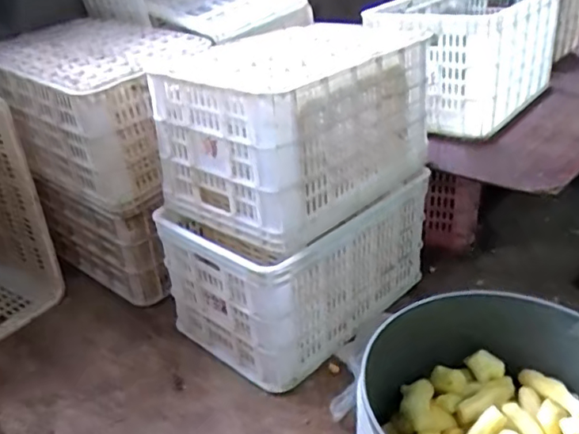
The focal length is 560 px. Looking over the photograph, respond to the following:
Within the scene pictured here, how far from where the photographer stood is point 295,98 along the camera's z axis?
2.882 ft

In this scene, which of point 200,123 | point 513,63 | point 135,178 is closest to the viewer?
point 200,123

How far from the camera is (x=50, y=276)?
52.71 inches

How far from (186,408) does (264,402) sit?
14.7cm

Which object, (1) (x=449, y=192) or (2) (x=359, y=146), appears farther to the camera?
(1) (x=449, y=192)

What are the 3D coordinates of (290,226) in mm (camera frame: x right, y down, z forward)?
(1, 15, 937)

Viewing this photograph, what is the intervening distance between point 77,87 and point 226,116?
340mm

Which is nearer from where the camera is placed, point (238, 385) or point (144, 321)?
point (238, 385)

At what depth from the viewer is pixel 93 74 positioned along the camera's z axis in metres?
1.118

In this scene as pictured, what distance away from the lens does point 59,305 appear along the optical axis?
135.6 cm

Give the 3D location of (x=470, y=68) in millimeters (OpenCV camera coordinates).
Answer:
(424, -348, 1294)

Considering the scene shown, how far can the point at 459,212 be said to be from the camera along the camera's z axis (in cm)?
139.4

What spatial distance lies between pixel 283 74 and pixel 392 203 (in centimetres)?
35.2

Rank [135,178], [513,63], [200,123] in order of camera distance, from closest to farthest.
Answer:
[200,123]
[135,178]
[513,63]

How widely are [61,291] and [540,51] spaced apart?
1.404 meters

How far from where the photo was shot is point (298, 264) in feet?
3.127

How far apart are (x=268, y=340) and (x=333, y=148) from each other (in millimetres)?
372

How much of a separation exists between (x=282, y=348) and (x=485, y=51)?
805 mm

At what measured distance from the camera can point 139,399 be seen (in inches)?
41.48

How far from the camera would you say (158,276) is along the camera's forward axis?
4.405ft

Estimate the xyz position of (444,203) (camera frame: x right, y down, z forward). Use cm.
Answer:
(39.4, -3.3, 140.6)

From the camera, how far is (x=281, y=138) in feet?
2.915

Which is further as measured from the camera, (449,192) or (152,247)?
(449,192)
